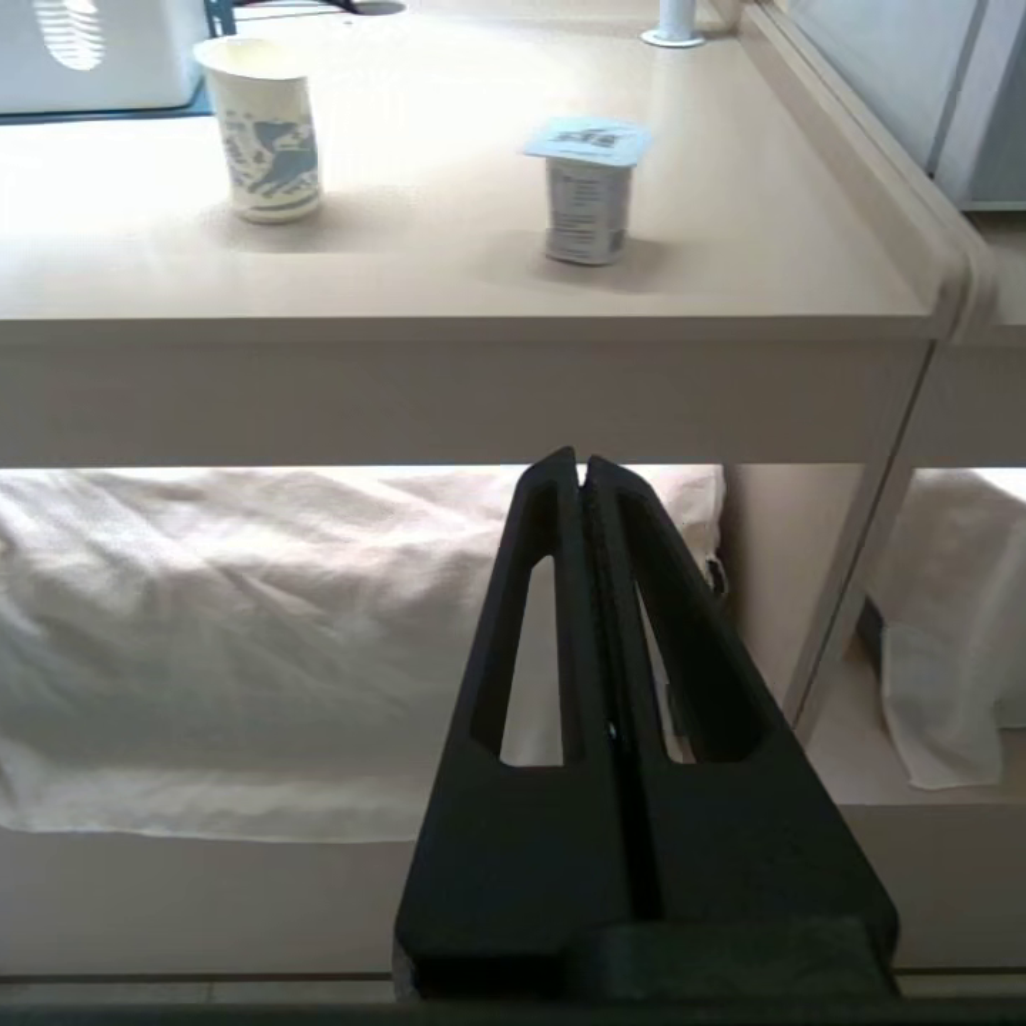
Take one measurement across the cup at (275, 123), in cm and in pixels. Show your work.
Actual span ≈ 5.1 cm
Edges: (223, 137), (311, 114)
Span in pixels = √((311 − 223)² + (137 − 114)²) = 91 px
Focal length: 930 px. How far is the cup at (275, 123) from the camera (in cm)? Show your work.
Depth = focal length × actual span / span in pixels = 930 × 5.1 / 91 = 52.1 cm
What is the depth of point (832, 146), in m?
0.60
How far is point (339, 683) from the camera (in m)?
0.81
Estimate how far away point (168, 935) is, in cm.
99.5
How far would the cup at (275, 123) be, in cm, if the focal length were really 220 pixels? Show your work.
Depth = focal length × actual span / span in pixels = 220 × 5.1 / 91 = 12.3 cm
